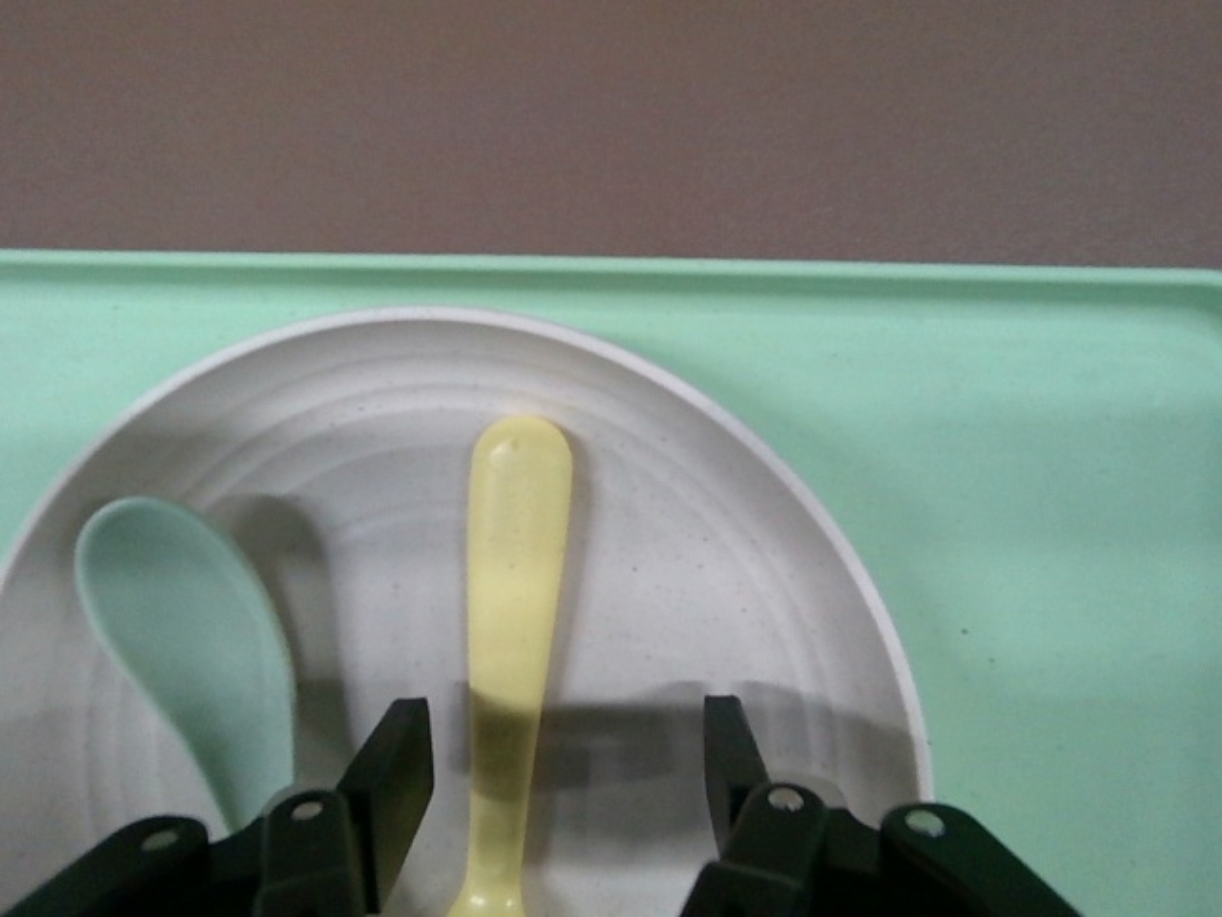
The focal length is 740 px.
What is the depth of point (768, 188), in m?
0.166
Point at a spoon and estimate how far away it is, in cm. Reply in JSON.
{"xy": [176, 602], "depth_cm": 15.0}
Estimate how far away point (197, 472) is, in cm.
15.6
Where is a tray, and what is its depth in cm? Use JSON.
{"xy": [1003, 430], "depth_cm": 15.9}
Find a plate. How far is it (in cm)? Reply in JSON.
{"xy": [319, 438], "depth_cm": 15.9}
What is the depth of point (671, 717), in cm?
16.2
